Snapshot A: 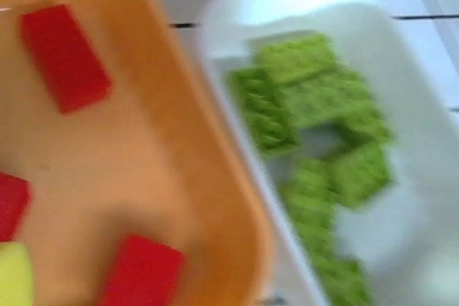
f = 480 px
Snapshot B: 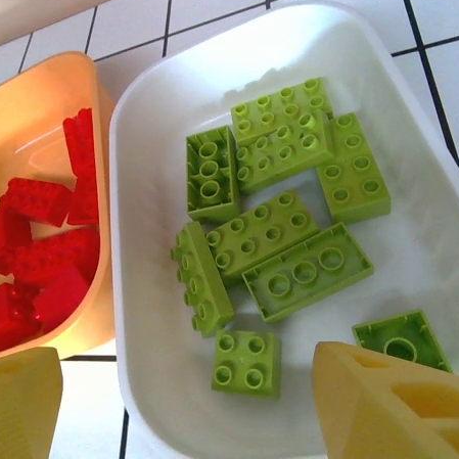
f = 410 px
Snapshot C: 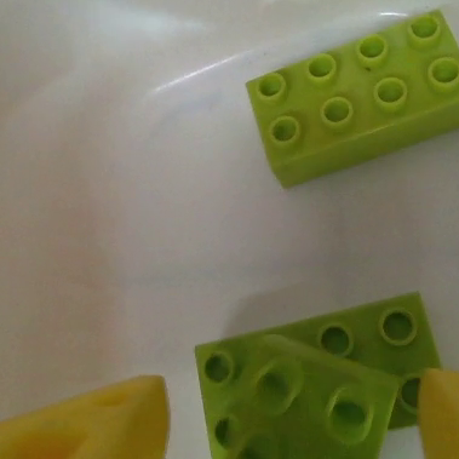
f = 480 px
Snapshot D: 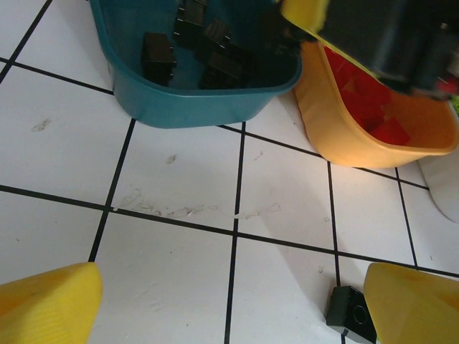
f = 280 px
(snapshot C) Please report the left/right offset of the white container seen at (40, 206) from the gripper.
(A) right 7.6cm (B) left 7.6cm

(B) left 7.6cm

